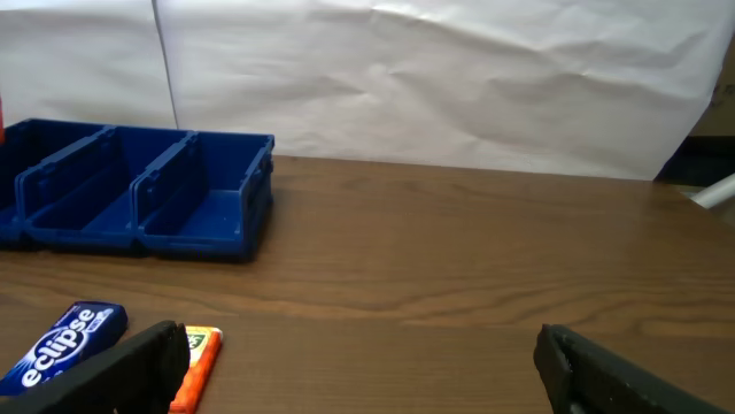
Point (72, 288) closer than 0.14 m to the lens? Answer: nope
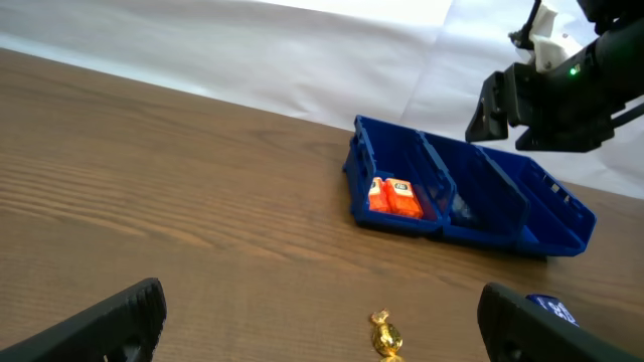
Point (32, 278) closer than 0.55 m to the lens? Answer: yep
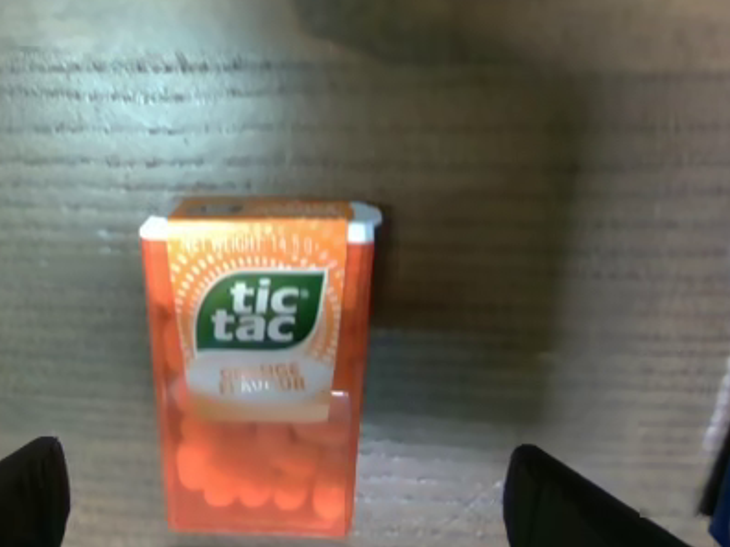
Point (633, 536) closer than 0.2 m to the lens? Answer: yep
